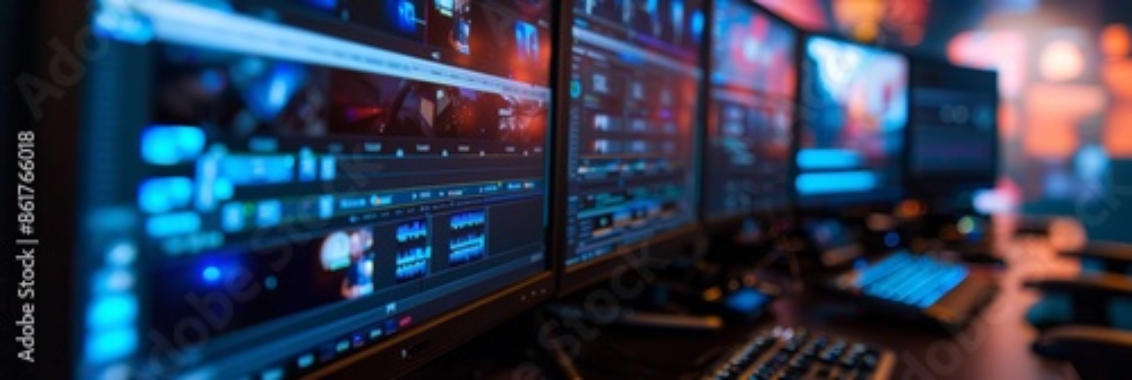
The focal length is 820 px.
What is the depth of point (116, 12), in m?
0.624
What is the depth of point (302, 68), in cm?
72.2
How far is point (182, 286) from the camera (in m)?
0.669
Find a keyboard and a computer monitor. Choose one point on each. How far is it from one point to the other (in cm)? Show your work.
Keyboard: at (906, 279), depth ≈ 157.9 cm
Computer monitor: at (850, 125), depth ≈ 190.5 cm
Offset across the image ≈ 32.3 cm
Depth offset = 190.5 − 157.9 = 32.6 cm
Distance = √(offset across the image² + depth offset²) = √(32.3² + 32.6²) = 45.9 cm
